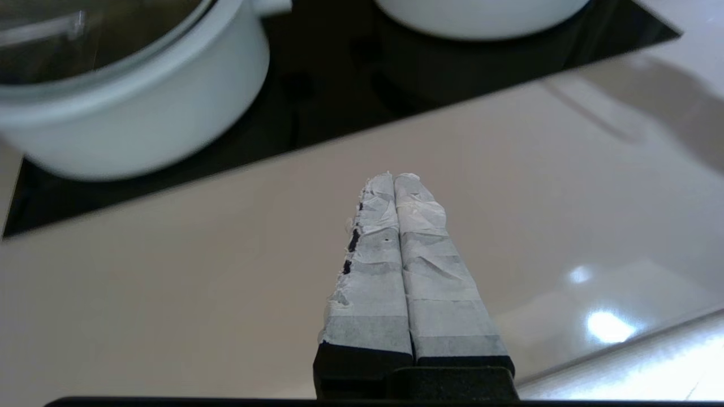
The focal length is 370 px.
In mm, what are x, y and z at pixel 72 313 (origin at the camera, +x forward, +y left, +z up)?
(331, 264, -95)

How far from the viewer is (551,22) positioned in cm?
44.9

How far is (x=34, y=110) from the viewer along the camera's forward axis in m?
0.307

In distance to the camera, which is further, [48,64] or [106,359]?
[48,64]

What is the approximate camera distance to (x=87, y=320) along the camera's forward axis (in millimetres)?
327

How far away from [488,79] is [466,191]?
165 millimetres

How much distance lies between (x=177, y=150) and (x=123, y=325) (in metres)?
0.183

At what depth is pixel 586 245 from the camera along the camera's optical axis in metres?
0.326

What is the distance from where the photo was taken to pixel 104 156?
0.367 meters

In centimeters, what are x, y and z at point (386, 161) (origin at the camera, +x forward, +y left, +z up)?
(39.0, -2.5, 5.1)

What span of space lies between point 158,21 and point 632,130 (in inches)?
20.86

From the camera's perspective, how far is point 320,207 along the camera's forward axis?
36.8 centimetres

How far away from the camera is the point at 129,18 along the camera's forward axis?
432 millimetres

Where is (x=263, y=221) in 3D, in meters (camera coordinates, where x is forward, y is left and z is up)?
(0.364, 0.098, -0.012)

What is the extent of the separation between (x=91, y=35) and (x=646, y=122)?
63.4 centimetres

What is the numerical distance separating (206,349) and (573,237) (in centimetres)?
33.6

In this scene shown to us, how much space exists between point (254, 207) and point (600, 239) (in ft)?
1.076

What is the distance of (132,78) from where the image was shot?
313 mm

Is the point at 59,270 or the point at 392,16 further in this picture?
the point at 392,16

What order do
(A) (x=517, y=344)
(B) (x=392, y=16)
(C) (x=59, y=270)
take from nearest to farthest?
1. (A) (x=517, y=344)
2. (C) (x=59, y=270)
3. (B) (x=392, y=16)

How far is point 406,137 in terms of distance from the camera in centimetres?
40.5

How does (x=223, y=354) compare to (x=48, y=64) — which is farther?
(x=48, y=64)

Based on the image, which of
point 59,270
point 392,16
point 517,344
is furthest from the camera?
point 392,16
